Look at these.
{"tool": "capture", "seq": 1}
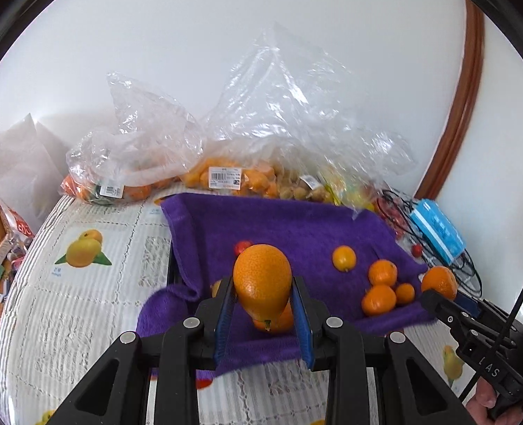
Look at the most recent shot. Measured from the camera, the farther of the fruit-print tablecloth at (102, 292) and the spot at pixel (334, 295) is the spot at pixel (334, 295).
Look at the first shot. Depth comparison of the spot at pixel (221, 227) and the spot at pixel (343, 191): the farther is the spot at pixel (343, 191).
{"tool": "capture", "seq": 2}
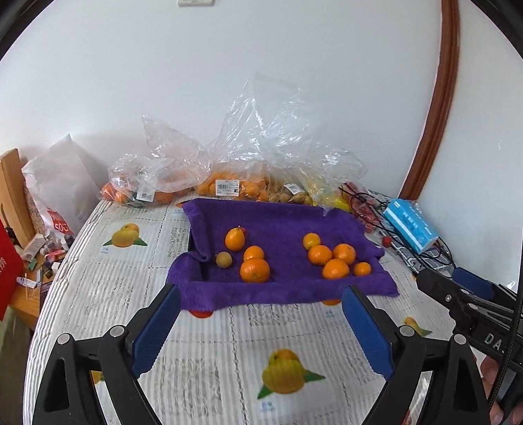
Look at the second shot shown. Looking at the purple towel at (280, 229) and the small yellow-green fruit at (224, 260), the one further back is the purple towel.
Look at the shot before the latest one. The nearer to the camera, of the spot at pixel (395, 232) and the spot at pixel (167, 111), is the spot at pixel (167, 111).
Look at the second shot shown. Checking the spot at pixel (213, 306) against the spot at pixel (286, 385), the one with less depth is the spot at pixel (286, 385).
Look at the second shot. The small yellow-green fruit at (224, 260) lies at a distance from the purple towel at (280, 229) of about 15.4 cm.
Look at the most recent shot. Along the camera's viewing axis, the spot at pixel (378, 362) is 6.0 cm out.
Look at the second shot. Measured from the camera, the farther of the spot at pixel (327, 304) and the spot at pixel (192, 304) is the spot at pixel (327, 304).
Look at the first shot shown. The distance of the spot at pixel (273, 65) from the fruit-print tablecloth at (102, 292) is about 31.3 cm.
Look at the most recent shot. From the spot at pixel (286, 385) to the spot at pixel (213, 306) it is 13.9 cm.
